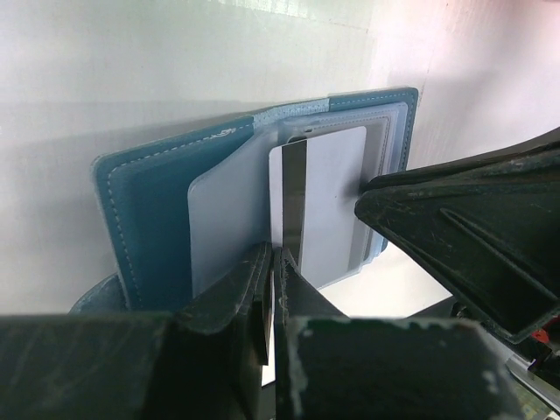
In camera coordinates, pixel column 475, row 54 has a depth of 0.188 m.
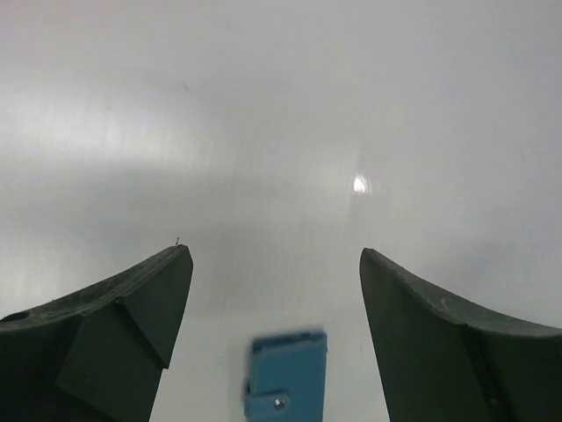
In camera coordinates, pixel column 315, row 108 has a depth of 0.302 m.
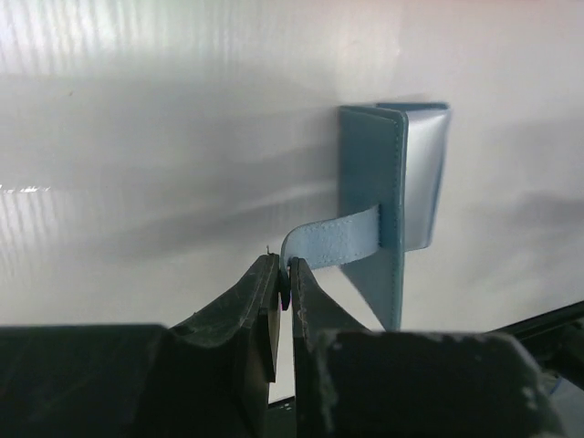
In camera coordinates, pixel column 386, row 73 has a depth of 0.207 m.
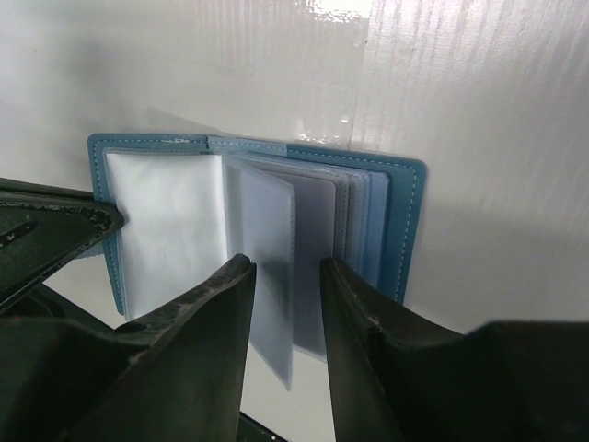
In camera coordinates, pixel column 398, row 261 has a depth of 0.148 m.
